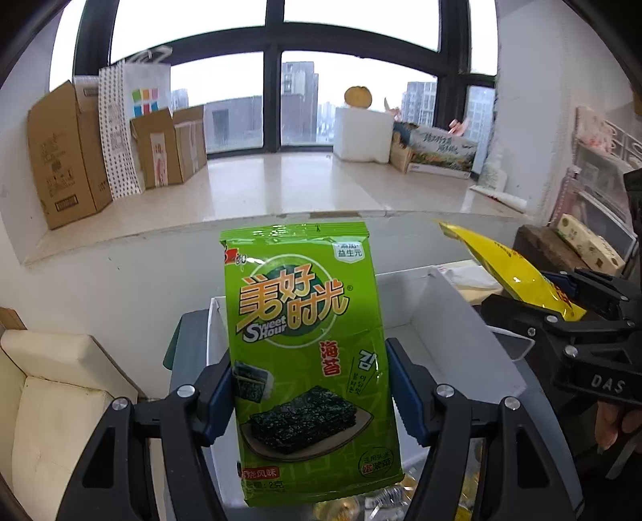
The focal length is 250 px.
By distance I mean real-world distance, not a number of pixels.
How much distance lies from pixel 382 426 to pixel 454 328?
0.795ft

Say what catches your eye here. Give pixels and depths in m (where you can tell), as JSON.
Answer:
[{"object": "cream sofa", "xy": [52, 384]}, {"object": "green seaweed snack packet", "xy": [309, 353], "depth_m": 0.099}, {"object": "white open box", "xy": [449, 332], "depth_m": 0.290}, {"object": "yellow bag", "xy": [505, 268]}]

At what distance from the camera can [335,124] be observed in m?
0.709

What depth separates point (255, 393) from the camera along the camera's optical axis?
89 mm

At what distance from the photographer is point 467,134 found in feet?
2.449

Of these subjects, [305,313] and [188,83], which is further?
[188,83]

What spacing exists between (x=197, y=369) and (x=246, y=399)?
10.69 inches

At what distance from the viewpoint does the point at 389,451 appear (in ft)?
0.280

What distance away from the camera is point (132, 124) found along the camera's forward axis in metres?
0.397

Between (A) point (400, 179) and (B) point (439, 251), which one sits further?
(A) point (400, 179)

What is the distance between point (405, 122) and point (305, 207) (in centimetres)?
50.1

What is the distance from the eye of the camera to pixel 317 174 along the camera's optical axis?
0.582 m

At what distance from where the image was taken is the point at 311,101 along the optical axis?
0.736 metres

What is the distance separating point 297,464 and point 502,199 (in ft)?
2.700

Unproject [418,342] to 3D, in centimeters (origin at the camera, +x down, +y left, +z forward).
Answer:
(10.2, -16.0, 35.4)

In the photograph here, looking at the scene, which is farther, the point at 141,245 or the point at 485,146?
the point at 485,146

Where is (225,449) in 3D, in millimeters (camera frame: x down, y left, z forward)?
(137, 73, 152)

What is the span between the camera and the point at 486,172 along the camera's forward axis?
625 millimetres
